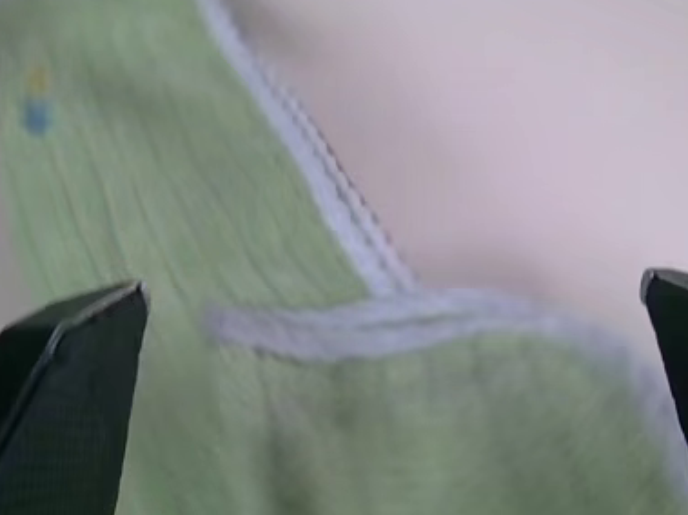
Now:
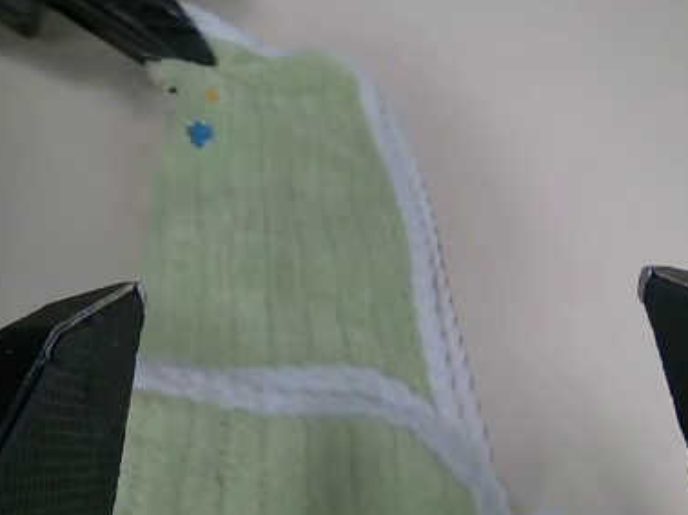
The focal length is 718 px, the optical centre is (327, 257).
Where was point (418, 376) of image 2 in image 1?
[362, 295]
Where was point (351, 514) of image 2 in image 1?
[335, 467]
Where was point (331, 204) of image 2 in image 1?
[204, 148]
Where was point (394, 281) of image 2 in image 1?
[298, 207]
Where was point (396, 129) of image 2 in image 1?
[246, 43]
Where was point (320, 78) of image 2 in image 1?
[146, 16]
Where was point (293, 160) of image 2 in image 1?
[147, 115]
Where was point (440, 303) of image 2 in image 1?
[352, 212]
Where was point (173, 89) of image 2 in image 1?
out of view
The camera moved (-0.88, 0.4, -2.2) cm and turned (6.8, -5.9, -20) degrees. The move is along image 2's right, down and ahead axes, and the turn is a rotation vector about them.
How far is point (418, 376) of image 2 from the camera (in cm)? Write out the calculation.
Same point in image 1: (362, 295)
Lens distortion: small
Corrected for the turn = (362, 295) rotated by (-6.8, 5.9, 20) degrees = (406, 403)
Parallax in y = 403 − 376 = 27 px
Pixels from centre = 403 − 257 = 146 px
Depth = (focal length × move down − pixels from centre × move ahead) ÷ parallax = (718 × 0.4 − 146 × (-2.2)) ÷ 27 = (287.2 − (-321.2)) ÷ 27 = 608.4 ÷ 27 = 22.5 cm
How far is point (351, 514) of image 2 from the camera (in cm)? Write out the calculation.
Same point in image 1: (335, 467)
Lens distortion: small
Corrected for the turn = (335, 467) rotated by (-6.8, 5.9, 20) degrees = (319, 564)
Parallax in y = 564 − 514 = 50 px
Pixels from centre = 564 − 257 = 307 px
Depth = (focal length × move down − pixels from centre × move ahead) ÷ parallax = (718 × 0.4 − 307 × (-2.2)) ÷ 50 = (287.2 − (-675.4)) ÷ 50 = 962.6 ÷ 50 = 19.3 cm
